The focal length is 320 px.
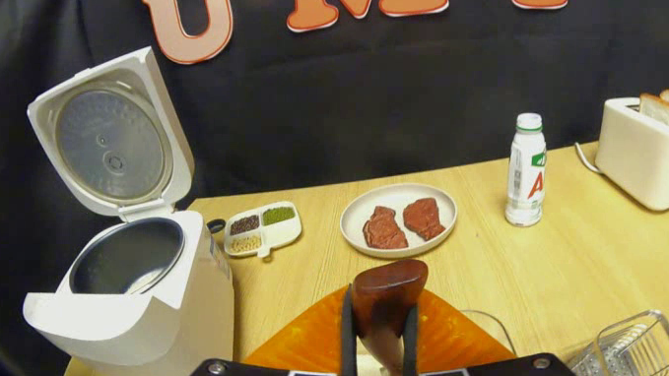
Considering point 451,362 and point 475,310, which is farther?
point 475,310

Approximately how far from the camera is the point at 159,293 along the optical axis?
279 millimetres

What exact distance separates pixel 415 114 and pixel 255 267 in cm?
51.7

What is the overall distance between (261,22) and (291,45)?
0.103 metres

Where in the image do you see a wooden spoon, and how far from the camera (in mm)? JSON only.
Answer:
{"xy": [390, 288], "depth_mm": 111}

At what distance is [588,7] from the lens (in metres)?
0.465

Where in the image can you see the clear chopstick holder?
(629, 353)

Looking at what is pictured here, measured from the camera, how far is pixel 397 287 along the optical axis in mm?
111

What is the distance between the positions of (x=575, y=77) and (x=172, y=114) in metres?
0.865

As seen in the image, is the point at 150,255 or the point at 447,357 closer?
the point at 447,357

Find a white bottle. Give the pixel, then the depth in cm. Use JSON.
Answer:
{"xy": [526, 170], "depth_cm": 40.0}

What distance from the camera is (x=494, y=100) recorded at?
659mm

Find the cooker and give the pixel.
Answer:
(134, 303)

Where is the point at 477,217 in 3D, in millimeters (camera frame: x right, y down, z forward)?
(244, 63, 510)

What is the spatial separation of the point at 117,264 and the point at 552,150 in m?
0.925

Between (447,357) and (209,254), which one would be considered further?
(209,254)

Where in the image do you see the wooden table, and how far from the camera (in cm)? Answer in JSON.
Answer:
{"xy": [608, 259], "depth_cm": 30.8}

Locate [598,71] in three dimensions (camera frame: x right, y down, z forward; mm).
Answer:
(673, -320, 552)

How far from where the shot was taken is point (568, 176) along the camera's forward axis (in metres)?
0.519

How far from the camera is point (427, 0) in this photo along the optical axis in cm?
55.5

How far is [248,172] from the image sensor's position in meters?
0.899

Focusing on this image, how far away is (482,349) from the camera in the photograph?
0.082m
